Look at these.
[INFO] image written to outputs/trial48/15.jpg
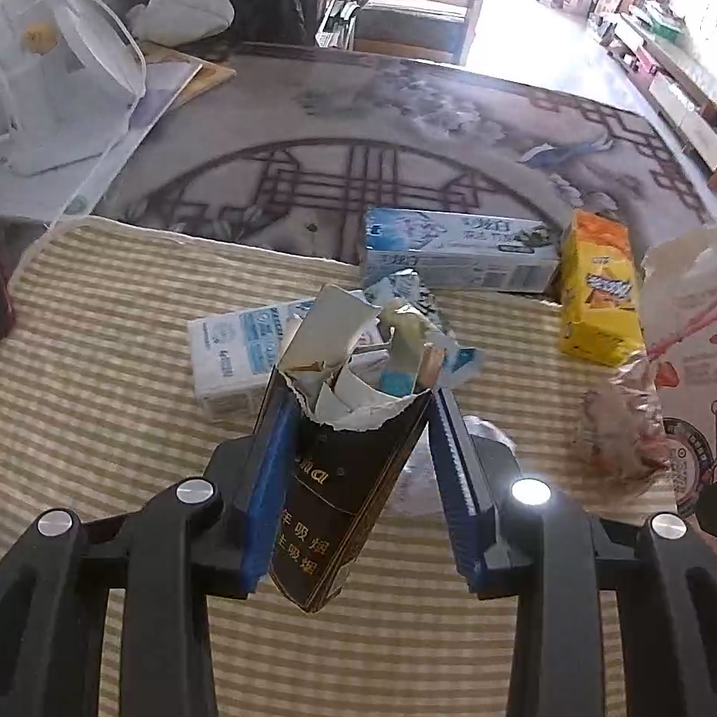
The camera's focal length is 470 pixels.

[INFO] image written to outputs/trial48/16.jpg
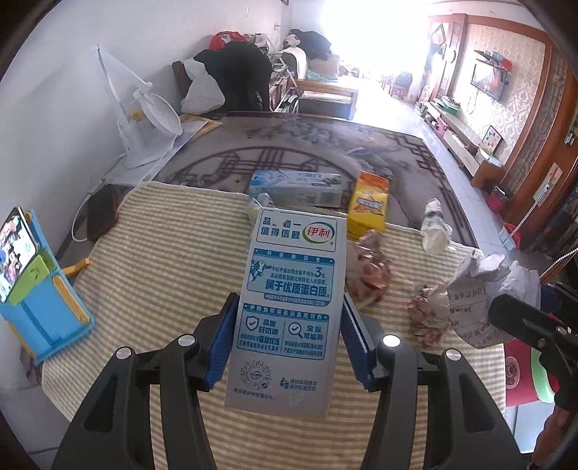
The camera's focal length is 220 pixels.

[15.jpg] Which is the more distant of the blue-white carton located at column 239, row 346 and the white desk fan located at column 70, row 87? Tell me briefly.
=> Looks like the white desk fan.
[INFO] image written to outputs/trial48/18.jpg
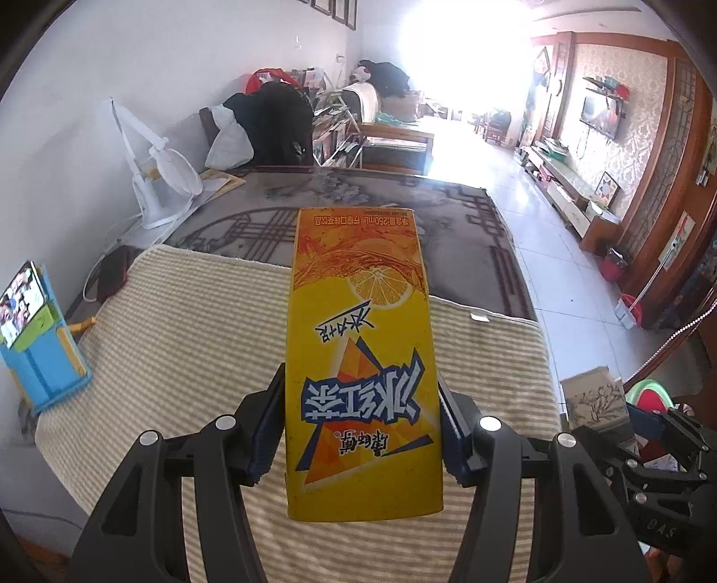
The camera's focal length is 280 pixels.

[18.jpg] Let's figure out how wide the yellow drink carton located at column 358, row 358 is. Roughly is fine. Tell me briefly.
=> roughly 54 mm
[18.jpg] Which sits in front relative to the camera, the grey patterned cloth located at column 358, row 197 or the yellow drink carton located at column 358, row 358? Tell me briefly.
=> Closer: the yellow drink carton
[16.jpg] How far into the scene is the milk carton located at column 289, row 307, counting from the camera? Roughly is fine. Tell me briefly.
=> Roughly 103 mm from the viewpoint.
